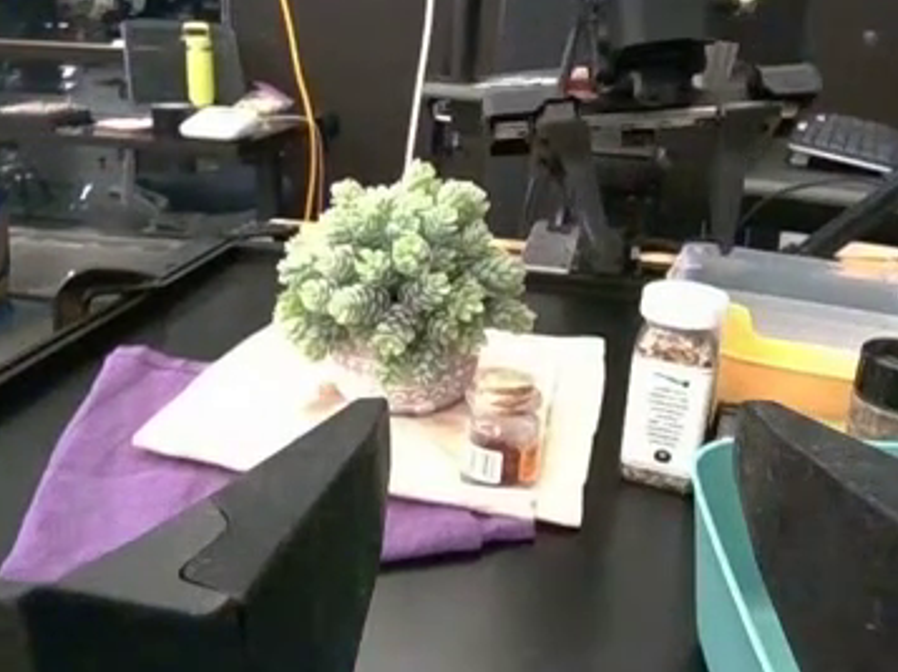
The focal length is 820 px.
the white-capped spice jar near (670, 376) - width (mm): 44
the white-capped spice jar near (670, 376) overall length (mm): 112
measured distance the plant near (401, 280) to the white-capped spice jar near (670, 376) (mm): 151
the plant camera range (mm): 441
